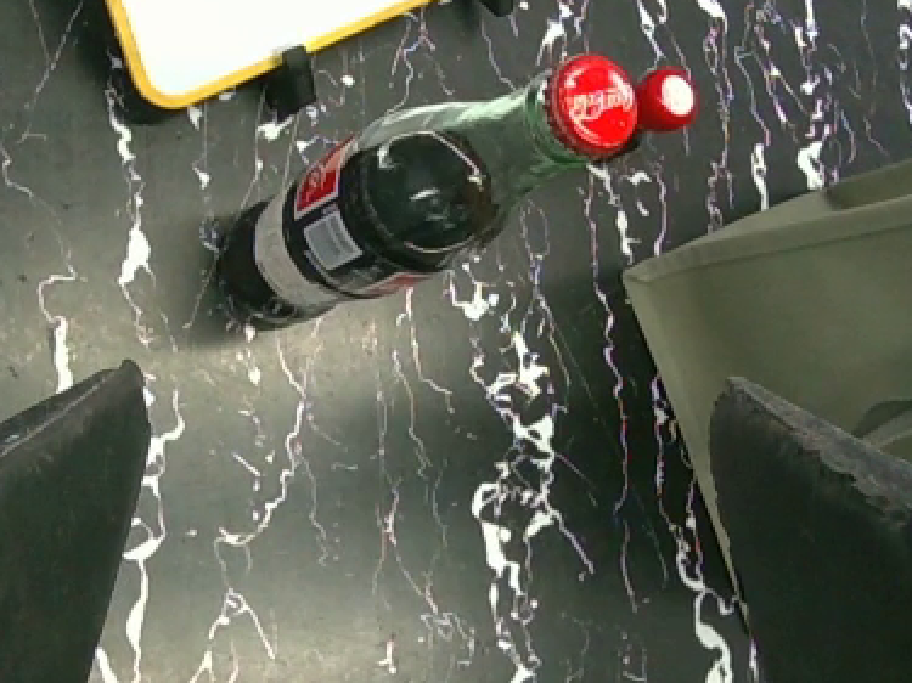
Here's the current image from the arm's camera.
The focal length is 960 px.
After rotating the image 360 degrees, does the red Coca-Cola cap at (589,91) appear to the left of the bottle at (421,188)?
no
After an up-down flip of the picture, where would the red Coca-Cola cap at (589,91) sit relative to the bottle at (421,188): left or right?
right
